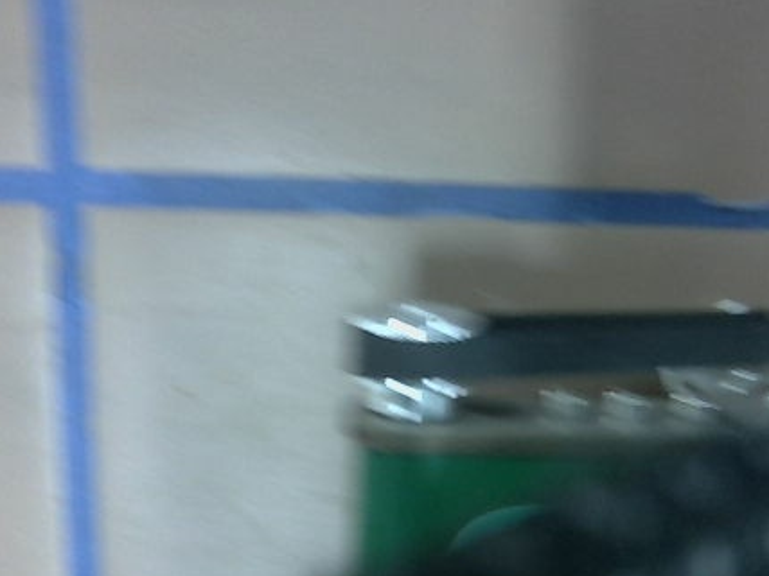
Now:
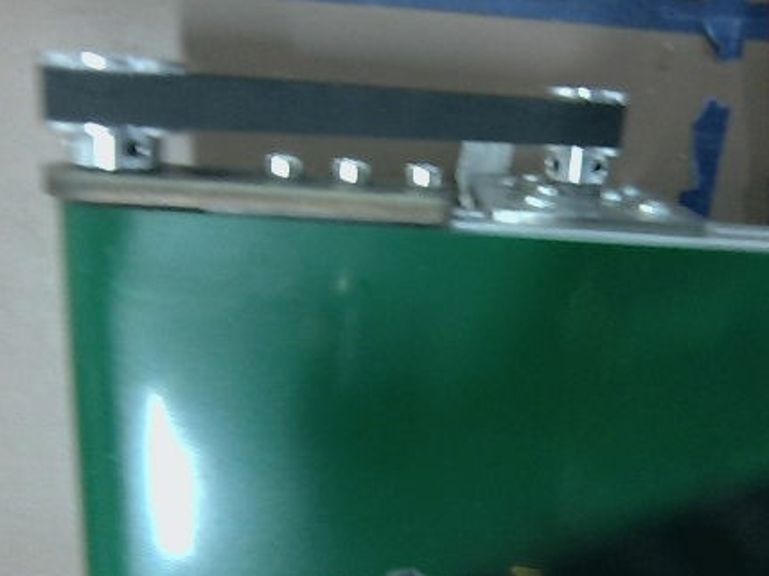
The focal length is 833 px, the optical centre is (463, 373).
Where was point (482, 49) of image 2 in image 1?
[690, 257]
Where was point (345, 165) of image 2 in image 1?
[619, 403]
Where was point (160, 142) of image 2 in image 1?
[455, 391]
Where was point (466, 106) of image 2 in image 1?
[717, 337]
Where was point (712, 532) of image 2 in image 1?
on the gripper
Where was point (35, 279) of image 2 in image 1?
[267, 478]
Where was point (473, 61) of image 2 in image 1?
[681, 269]
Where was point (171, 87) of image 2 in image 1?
[472, 346]
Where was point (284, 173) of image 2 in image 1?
[563, 412]
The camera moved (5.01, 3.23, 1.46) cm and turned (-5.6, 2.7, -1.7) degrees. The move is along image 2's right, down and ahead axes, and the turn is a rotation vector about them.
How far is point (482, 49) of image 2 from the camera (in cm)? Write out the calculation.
Same point in image 1: (690, 257)
Lens distortion: small
Corrected for the turn = (690, 257) rotated by (5.6, -2.7, 1.7) degrees = (657, 181)
Disparity in x = 657 - 482 = 175 px
Pixels from centre = 657 - 463 = 194 px
Depth = (focal length * move right - pixels from centre * move ahead) / disparity = (833 * 5.01 - 194 * 1.46) / 175 = (4173.33 - 283.24) / 175 = 3890.09 / 175 = 22.2 cm
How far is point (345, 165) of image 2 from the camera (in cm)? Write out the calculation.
Same point in image 1: (619, 403)
Lens distortion: small
Corrected for the turn = (619, 403) rotated by (5.6, -2.7, 1.7) degrees = (579, 326)
Disparity in x = 579 - 345 = 234 px
Pixels from centre = 579 - 463 = 116 px
Depth = (focal length * move right - pixels from centre * move ahead) / disparity = (833 * 5.01 - 116 * 1.46) / 234 = (4173.33 - 169.36) / 234 = 4003.97 / 234 = 17.1 cm
